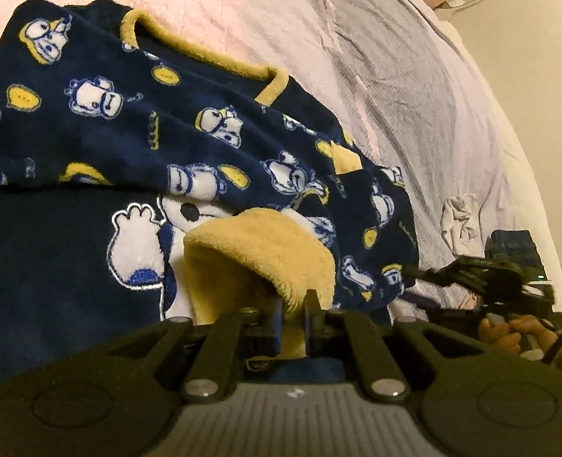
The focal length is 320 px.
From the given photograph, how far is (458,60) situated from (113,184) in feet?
3.136

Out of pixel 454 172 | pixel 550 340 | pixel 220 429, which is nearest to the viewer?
pixel 220 429

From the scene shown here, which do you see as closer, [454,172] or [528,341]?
[528,341]

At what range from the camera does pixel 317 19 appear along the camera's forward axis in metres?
0.575

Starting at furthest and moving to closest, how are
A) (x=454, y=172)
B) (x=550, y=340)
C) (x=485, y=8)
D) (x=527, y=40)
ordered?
(x=485, y=8) → (x=527, y=40) → (x=454, y=172) → (x=550, y=340)

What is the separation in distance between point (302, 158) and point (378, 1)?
0.703m

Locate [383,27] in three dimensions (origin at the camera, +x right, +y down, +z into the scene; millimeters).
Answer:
(250, -501, 652)

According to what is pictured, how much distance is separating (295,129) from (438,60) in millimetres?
593

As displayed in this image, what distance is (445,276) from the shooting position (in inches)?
12.77

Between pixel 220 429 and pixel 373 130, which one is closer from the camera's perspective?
pixel 220 429

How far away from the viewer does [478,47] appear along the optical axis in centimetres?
104.4

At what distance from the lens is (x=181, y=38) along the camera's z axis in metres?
0.308

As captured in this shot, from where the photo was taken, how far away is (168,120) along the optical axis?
25.1 centimetres

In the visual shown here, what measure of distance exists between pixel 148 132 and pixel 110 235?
0.321 ft

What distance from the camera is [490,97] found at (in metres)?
0.876

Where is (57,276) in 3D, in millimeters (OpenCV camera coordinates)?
(-132, 29, 153)

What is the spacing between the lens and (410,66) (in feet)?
2.063

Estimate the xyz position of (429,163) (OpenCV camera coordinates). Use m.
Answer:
(0.327, -0.144, 0.641)

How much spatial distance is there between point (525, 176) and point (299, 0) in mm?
840

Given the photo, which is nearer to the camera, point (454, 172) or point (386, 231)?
point (386, 231)

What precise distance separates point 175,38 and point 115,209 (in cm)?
22.9

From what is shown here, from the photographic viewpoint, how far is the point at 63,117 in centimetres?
18.5

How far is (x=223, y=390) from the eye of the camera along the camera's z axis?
0.192ft
